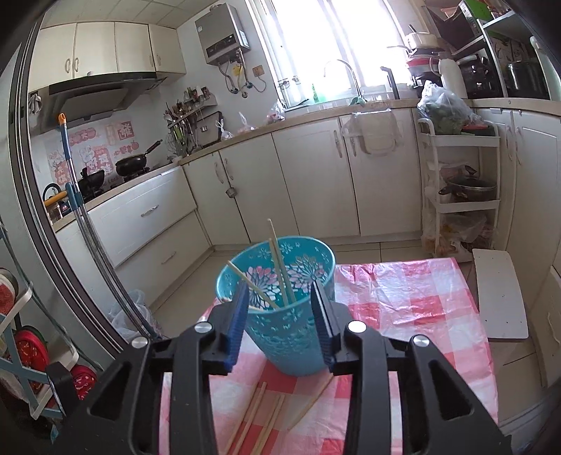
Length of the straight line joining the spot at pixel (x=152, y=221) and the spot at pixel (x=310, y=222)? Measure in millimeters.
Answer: 961 millimeters
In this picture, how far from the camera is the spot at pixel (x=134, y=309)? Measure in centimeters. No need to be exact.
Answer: It's 57 centimeters away.
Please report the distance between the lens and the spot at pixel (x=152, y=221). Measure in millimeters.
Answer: Looks like 1141 millimeters.
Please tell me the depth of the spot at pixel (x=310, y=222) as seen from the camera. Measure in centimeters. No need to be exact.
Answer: Looks like 127 centimeters.
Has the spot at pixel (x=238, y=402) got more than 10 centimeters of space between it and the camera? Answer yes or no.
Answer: Yes
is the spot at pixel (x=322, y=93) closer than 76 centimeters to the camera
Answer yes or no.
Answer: No
